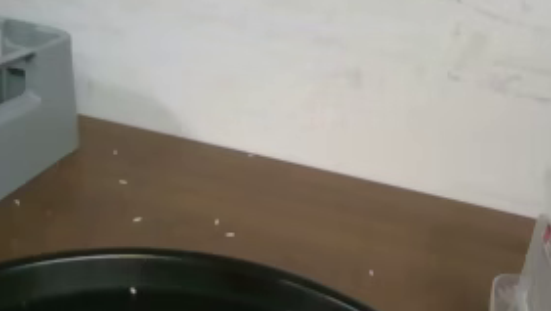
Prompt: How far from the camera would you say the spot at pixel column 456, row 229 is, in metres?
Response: About 0.552 metres

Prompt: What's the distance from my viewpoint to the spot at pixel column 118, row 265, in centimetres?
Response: About 40.5 centimetres

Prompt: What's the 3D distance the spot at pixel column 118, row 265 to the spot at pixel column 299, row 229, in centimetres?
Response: About 16.3 centimetres

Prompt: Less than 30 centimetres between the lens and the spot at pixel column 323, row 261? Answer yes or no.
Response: No

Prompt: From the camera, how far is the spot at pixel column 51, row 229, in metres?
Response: About 0.464 metres

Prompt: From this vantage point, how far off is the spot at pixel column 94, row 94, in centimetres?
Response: About 67.0 centimetres

